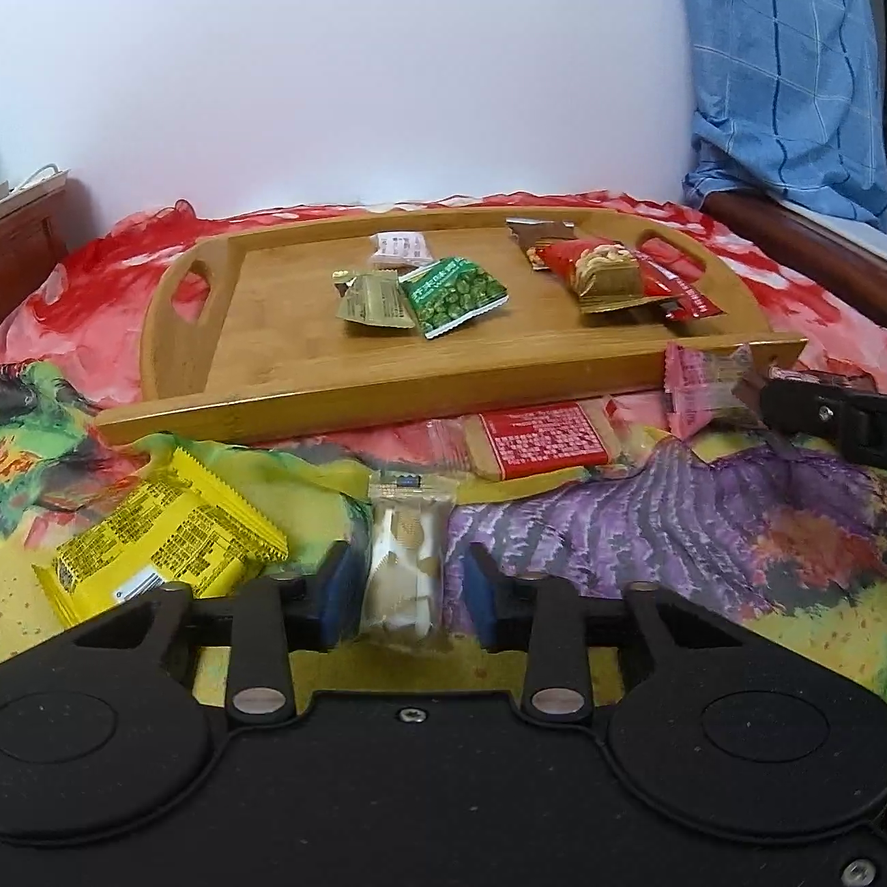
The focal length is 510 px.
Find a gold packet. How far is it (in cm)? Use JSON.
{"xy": [374, 304], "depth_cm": 26.8}
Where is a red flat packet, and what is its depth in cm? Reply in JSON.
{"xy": [542, 441], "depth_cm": 20.0}
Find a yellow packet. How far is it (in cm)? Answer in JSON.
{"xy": [163, 540], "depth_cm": 16.2}
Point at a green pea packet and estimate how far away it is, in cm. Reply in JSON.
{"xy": [453, 294], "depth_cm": 26.1}
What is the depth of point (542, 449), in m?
0.197
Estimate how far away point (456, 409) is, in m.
0.218
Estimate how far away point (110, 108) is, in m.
0.508
